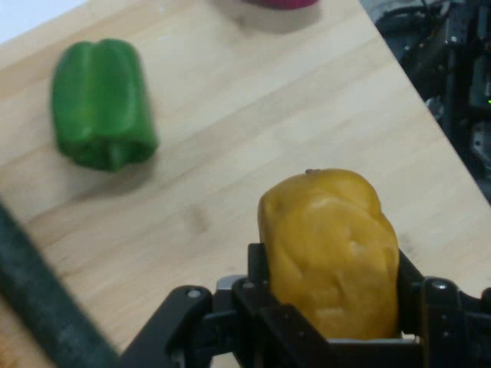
End to end, the pepper spans about 9 cm.
The potato lies at roughly 15 cm from the camera.
In the real scene, the potato near (331, 254) and the pepper near (102, 104) are separated by 21 cm, point to point.
The range from the camera to the pepper is 30 cm.
The breadth of the pepper is about 6 cm.
